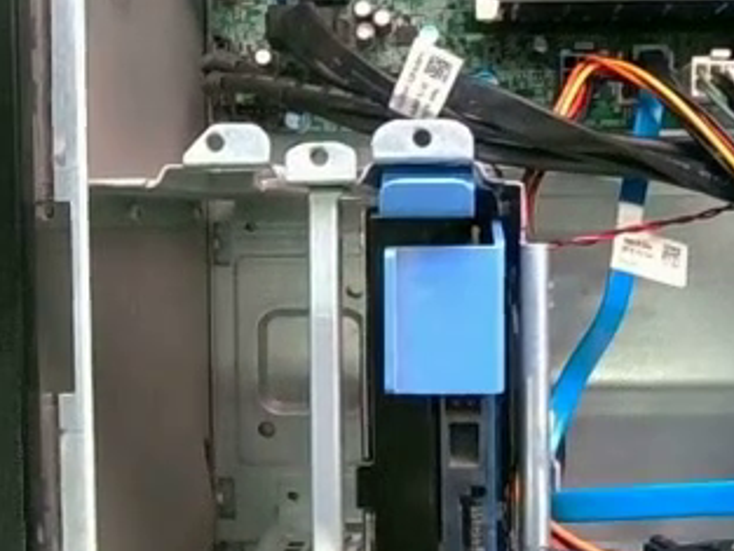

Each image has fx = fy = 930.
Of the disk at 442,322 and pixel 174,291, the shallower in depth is the disk at 442,322.
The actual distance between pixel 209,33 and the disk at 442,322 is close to 176 millimeters.
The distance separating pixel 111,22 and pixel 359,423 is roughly 118 millimeters.
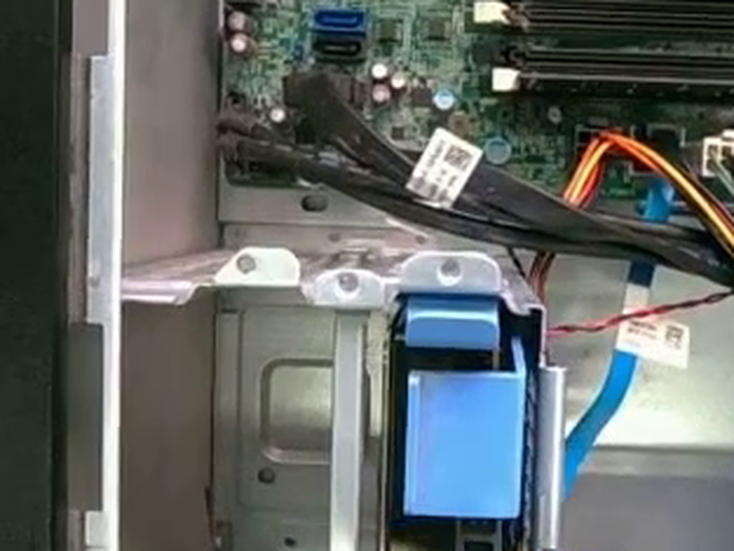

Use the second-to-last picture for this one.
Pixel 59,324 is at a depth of 158 millimeters.
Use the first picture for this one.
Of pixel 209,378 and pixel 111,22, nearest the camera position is pixel 111,22.
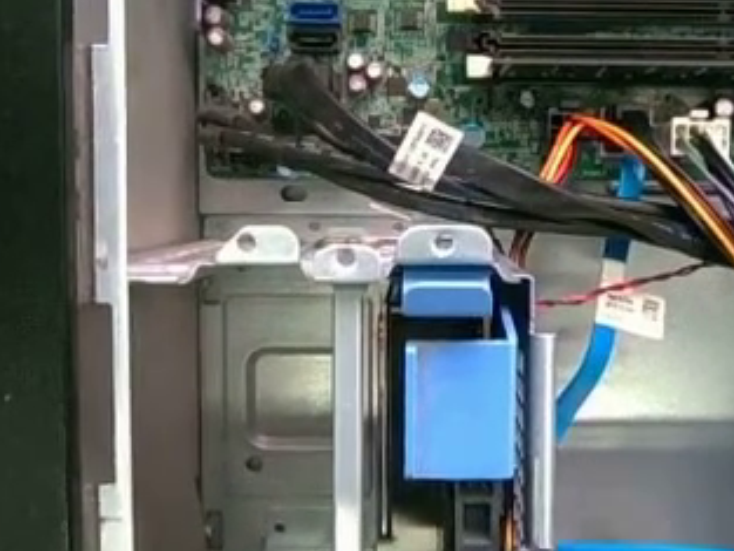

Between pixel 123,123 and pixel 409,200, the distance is 104 millimeters.
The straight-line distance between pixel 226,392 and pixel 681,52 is 192 millimeters.
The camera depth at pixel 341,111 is 255 millimeters.
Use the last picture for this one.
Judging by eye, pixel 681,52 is 289 millimeters from the camera.
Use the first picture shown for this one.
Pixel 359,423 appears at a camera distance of 173 millimeters.
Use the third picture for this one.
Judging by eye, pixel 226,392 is 332 millimeters from the camera.
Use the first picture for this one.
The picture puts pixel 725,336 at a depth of 310 millimeters.
